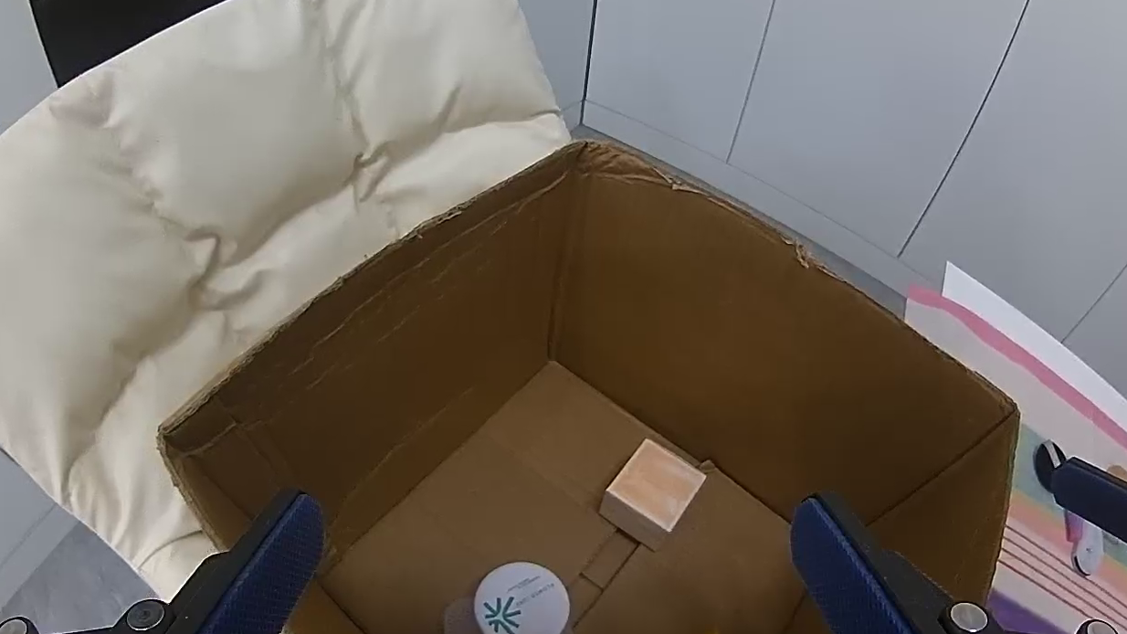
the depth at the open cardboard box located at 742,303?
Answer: Roughly 31.0cm.
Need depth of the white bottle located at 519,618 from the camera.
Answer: Depth: 29.9cm.
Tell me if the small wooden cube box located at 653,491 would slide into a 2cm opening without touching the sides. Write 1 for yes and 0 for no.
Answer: 0
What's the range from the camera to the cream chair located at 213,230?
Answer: Its depth is about 31.7cm.
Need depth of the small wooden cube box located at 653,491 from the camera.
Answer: It's roughly 35.6cm from the lens.
